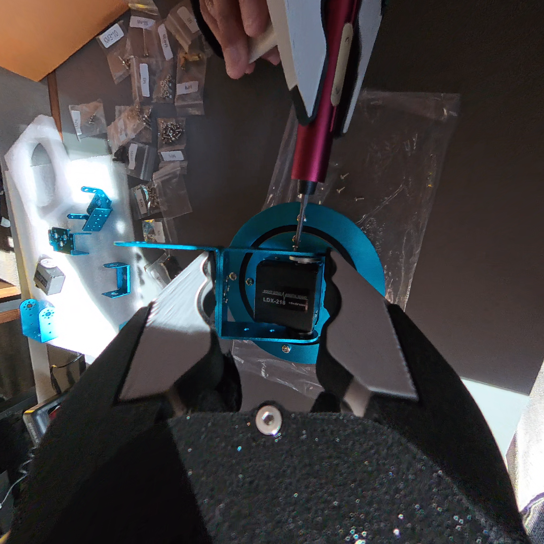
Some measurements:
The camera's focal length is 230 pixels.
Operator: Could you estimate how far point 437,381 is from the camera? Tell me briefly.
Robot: The distance from the camera to point 437,381 is 0.064 metres.
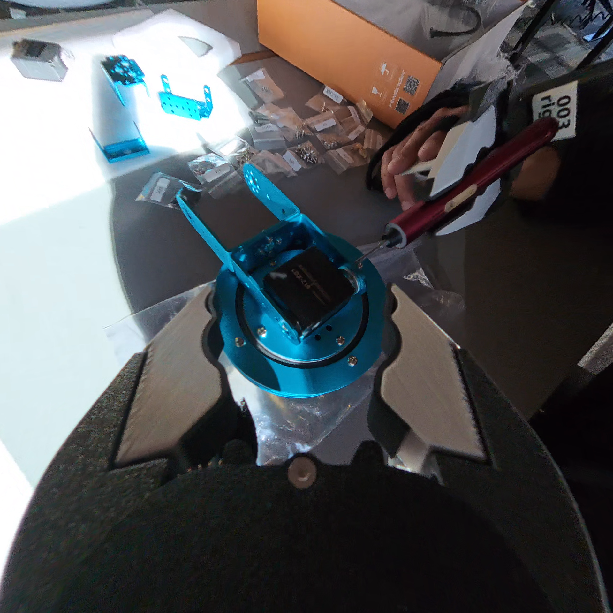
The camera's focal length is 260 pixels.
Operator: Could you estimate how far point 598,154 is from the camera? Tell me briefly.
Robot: The distance from the camera to point 598,154 is 0.264 metres.
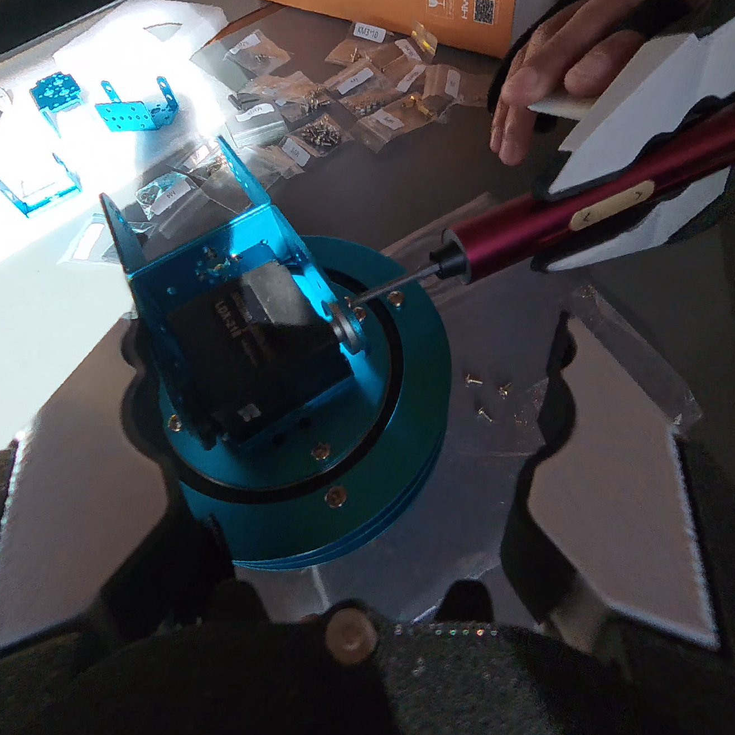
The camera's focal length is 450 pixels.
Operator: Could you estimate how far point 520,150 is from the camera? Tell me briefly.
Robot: The distance from the camera to point 520,150 is 0.221 metres.
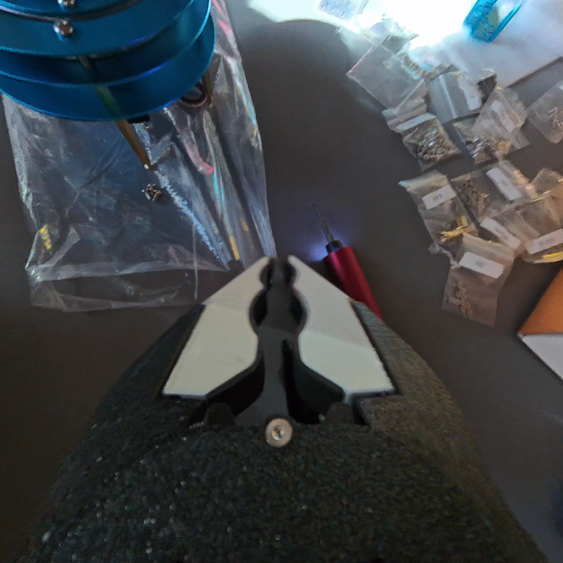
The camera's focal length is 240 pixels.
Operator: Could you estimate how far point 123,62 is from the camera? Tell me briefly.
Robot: The distance from the camera to point 123,62 is 0.094 metres.
